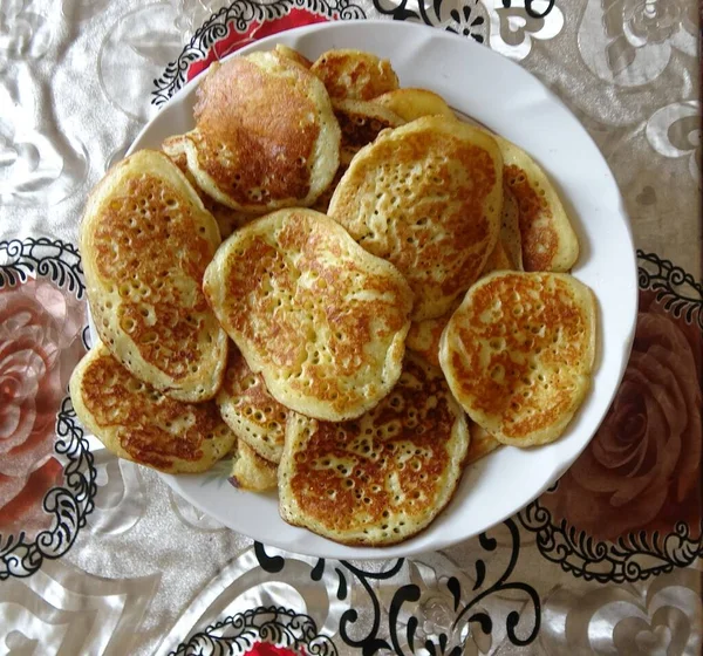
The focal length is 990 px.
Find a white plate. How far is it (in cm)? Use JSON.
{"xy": [599, 270], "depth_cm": 45.1}
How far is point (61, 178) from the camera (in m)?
0.531
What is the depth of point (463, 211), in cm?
43.7
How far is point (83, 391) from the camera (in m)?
0.461
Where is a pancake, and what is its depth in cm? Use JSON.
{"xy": [152, 277], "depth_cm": 44.3}
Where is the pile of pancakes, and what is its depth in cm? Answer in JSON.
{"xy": [330, 295], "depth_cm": 43.7}
